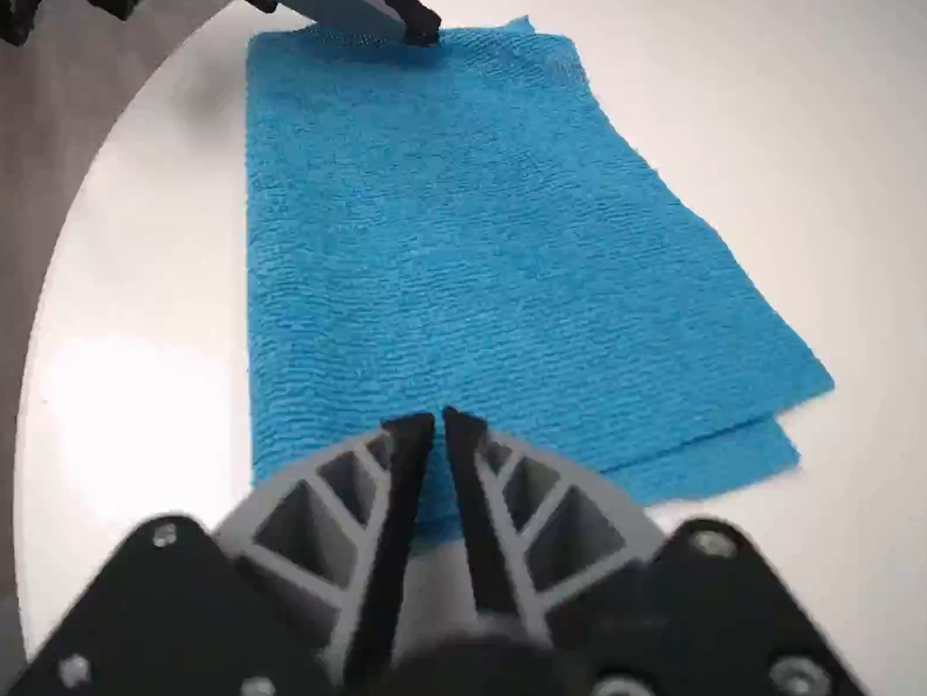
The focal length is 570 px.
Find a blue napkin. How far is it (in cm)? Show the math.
Pixel: (463, 239)
Opposite edges: (248, 266), (733, 259)
Size in pixels = sqrt((733 - 248)**2 + (266 - 259)**2) = 485 px
Real size ~ 14.9 cm
Distance = focal length * real size / size in pixels = 570 * 14.9 / 485 = 17.5 cm
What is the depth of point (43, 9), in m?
2.283
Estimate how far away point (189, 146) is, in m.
0.214
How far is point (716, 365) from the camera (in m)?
0.148
